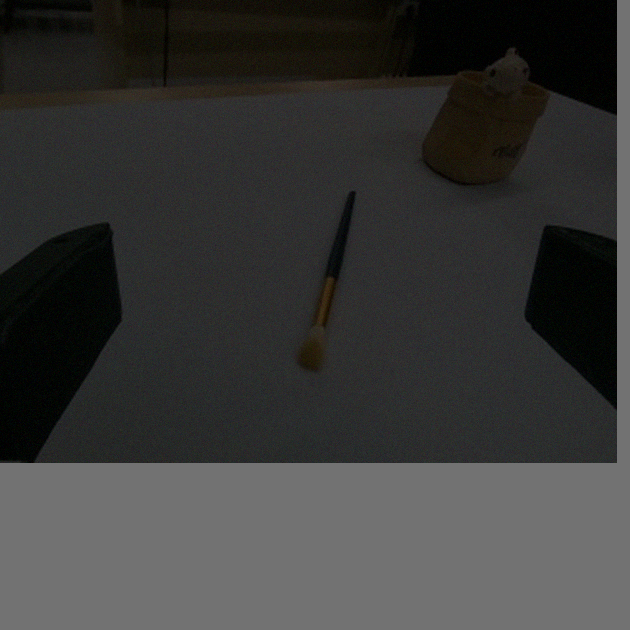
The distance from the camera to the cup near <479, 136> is 34 cm.
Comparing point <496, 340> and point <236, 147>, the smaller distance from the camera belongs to point <496, 340>.
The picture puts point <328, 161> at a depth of 36 cm.
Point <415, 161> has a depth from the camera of 39 cm.
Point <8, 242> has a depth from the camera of 21 cm.
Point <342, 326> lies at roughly 21 cm from the camera.
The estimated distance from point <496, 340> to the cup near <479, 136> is 18 cm.
